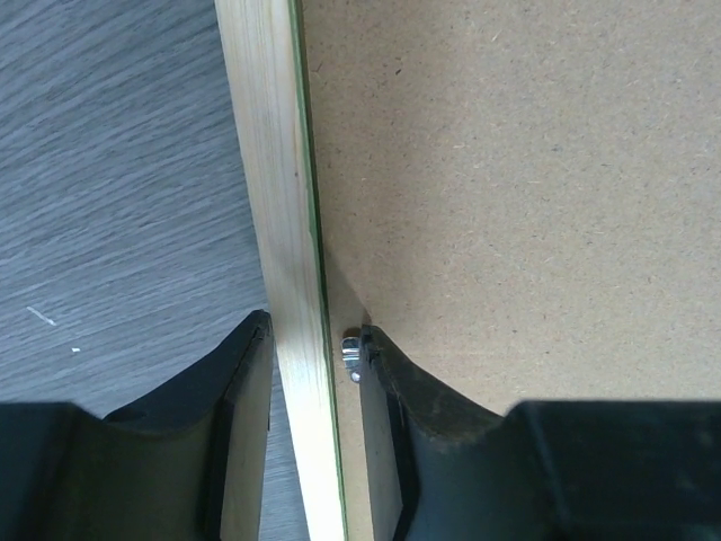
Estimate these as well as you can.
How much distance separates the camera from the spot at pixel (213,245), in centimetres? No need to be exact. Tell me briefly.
The range from the camera to the spot at pixel (213,245) is 15 centimetres.
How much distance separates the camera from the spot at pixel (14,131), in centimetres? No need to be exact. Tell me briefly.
The range from the camera to the spot at pixel (14,131) is 13 centimetres.
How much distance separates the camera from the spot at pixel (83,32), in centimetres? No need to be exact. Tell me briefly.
The range from the camera to the spot at pixel (83,32) is 11 centimetres.
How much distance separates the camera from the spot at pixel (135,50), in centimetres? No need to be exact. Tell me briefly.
The range from the camera to the spot at pixel (135,50) is 12 centimetres.
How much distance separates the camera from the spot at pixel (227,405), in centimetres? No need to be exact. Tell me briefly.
The range from the camera to the spot at pixel (227,405) is 8 centimetres.
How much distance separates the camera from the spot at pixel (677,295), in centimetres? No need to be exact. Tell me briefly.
The range from the camera to the spot at pixel (677,295) is 14 centimetres.
